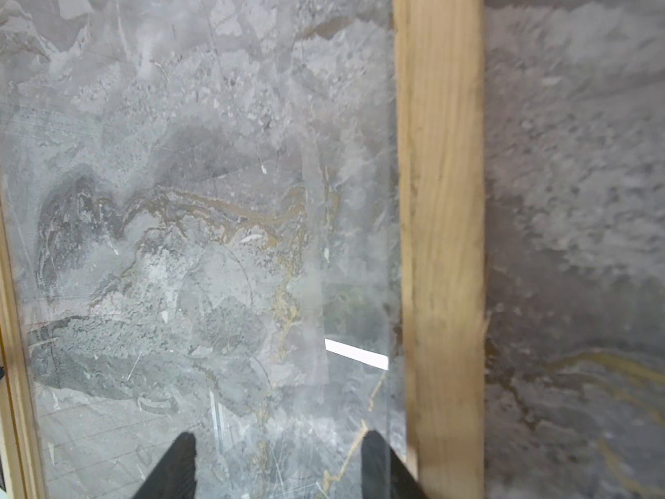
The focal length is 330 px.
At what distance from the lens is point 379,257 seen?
106 millimetres

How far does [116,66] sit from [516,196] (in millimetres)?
171

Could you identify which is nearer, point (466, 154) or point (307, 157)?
point (466, 154)

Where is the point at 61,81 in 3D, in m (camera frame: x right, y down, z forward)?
(-0.151, -0.088, 0.165)

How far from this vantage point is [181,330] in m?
0.146

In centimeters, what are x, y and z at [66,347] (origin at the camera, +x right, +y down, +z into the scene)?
(-17.7, 6.2, 19.4)

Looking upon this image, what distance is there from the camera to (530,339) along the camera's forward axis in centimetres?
9.3

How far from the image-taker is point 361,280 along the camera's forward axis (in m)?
0.109

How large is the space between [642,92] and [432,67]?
4.1 centimetres

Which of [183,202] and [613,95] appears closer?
[613,95]

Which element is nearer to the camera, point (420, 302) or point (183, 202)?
point (420, 302)

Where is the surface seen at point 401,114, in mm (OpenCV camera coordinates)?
(17, -33, 92)

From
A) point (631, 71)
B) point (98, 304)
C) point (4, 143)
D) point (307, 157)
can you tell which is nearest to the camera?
point (631, 71)

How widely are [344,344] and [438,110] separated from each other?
0.231 ft

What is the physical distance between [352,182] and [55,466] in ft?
1.004

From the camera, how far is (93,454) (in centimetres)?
19.4

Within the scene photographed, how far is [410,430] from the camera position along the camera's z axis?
9.6 cm

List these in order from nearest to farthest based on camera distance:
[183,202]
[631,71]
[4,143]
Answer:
1. [631,71]
2. [183,202]
3. [4,143]

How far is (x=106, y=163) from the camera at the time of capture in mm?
156

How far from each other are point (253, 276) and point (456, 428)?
0.260 ft

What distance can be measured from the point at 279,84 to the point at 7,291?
0.272 metres

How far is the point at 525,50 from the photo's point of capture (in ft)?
0.287

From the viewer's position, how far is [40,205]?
0.622 feet
